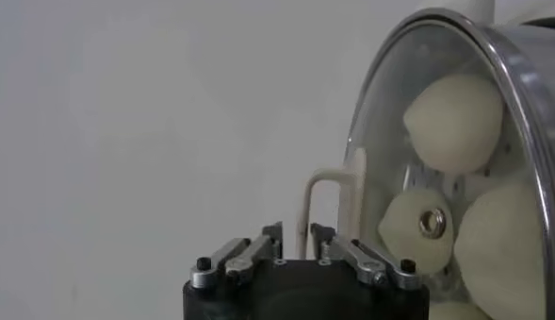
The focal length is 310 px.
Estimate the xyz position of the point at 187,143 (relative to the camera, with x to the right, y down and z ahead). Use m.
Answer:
(-0.147, -0.026, 0.506)

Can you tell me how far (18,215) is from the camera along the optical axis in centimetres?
51.0

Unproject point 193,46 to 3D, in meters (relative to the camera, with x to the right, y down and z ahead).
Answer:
(-0.135, -0.181, 0.495)

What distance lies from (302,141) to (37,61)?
0.441m

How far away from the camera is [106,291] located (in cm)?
52.5

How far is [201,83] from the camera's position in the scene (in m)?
0.499

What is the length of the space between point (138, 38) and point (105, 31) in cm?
5.4

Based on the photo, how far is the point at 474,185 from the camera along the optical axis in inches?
9.44

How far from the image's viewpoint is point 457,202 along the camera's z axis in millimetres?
253

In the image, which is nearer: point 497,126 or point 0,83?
point 497,126

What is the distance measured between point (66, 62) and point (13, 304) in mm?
412

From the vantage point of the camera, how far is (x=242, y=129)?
0.506 metres

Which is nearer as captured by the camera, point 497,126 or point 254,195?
point 497,126

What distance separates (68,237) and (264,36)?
18.23 inches

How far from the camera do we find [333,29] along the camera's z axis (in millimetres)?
503

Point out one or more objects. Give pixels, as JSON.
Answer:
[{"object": "round glass lid", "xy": [505, 77]}]

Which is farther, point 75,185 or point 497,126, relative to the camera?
point 75,185

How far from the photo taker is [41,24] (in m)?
0.483
